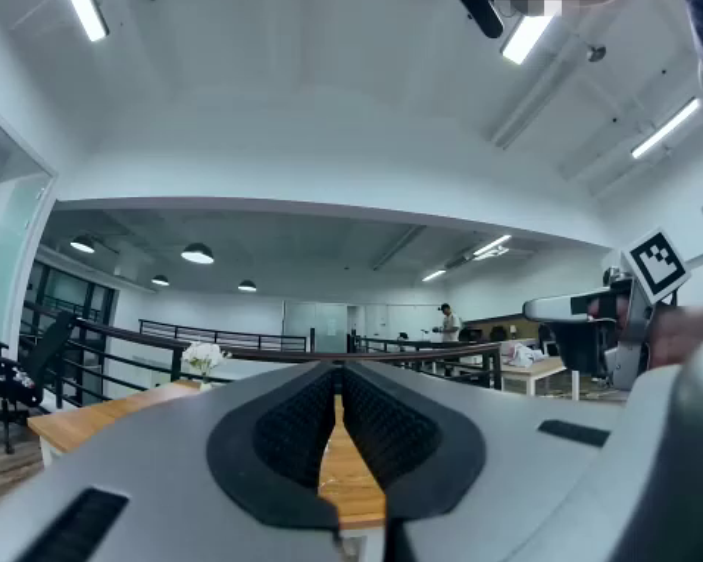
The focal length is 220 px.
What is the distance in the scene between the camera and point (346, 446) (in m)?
0.665

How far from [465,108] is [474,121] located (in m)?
0.243

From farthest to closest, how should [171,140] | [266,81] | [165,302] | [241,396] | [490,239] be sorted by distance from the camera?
1. [165,302]
2. [490,239]
3. [266,81]
4. [171,140]
5. [241,396]

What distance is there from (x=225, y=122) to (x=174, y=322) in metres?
5.574

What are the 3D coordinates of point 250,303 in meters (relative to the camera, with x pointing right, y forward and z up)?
(-2.707, 5.683, -0.655)

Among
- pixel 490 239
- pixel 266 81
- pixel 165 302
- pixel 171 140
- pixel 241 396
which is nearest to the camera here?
pixel 241 396

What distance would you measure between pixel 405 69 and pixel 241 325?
6.246 meters

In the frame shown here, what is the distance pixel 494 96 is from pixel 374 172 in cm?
195.8

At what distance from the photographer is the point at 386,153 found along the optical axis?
77.69 inches

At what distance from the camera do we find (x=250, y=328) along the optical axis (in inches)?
221.80

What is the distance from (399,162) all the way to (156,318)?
6862 millimetres

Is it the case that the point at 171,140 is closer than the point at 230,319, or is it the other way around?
the point at 171,140

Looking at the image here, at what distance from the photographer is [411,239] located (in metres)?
4.564

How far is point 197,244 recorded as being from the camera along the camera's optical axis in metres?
2.812

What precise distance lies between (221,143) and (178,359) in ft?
6.251

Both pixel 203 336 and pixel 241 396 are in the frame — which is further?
pixel 203 336

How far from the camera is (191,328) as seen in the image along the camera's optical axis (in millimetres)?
5152

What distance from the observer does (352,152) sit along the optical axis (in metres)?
1.893

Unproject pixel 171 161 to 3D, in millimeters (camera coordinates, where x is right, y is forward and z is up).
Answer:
(-1679, 1517, 1088)

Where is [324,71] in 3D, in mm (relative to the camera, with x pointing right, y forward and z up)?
(-260, 1775, 2243)

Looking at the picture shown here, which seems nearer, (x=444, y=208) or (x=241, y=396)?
(x=241, y=396)

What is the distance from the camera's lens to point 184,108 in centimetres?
166.2

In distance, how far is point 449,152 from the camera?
7.128 ft
